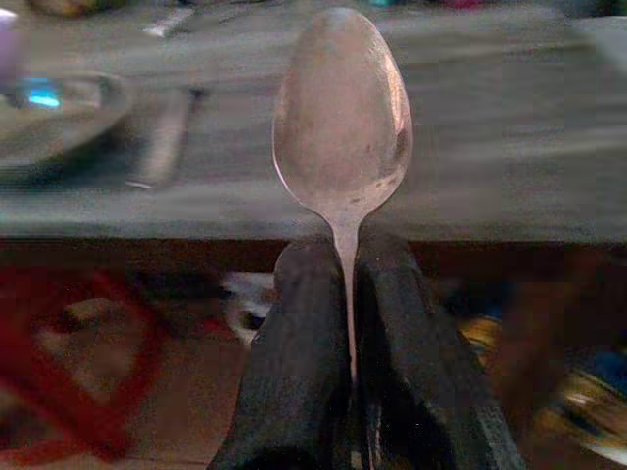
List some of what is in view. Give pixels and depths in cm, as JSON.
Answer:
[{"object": "tabletop", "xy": [490, 176], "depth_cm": 23.5}, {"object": "spoon", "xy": [343, 117], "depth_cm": 11.9}]

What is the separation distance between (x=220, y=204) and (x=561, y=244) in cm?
18.6

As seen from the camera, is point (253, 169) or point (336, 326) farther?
point (253, 169)

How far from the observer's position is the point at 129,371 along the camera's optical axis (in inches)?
34.70

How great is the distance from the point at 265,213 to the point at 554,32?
37.4 centimetres

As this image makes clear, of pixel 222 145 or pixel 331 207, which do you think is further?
pixel 222 145

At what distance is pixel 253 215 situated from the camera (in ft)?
0.74

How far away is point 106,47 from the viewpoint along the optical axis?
0.45 m

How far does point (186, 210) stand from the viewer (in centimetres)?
23.4

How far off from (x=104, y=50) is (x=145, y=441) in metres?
0.77

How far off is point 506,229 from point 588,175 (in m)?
0.07

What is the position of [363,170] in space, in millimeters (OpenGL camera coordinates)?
(16, 17, -116)

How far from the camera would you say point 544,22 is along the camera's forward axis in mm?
423

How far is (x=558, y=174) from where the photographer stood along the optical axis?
233 mm

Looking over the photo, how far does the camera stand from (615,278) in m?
0.22

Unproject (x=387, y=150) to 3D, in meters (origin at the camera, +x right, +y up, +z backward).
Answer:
(0.023, 0.023, -0.117)

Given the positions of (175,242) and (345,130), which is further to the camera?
(175,242)

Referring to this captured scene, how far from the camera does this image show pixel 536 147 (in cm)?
25.3
